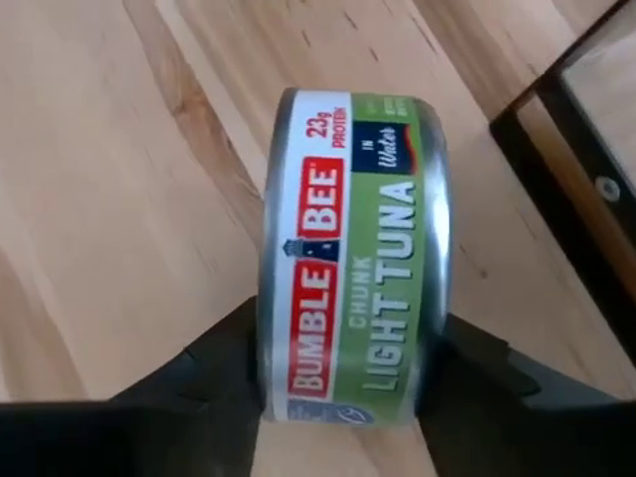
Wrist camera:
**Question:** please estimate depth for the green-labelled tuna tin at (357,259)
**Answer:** 0.076 m.

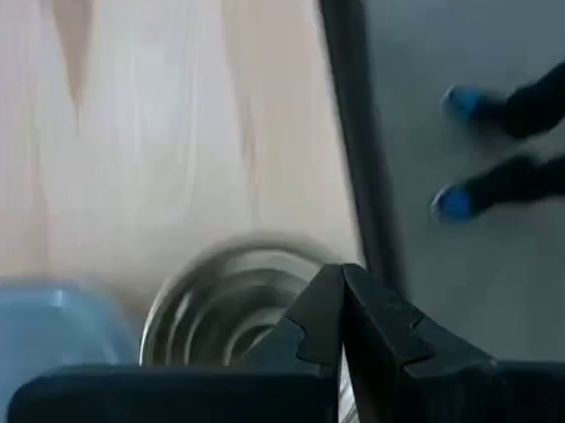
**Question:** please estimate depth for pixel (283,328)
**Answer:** 0.070 m.

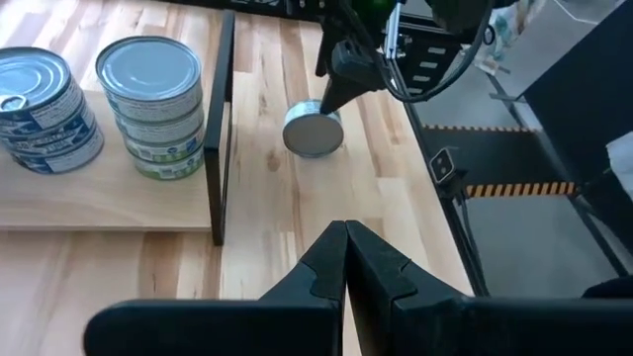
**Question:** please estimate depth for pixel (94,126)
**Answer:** 0.346 m.

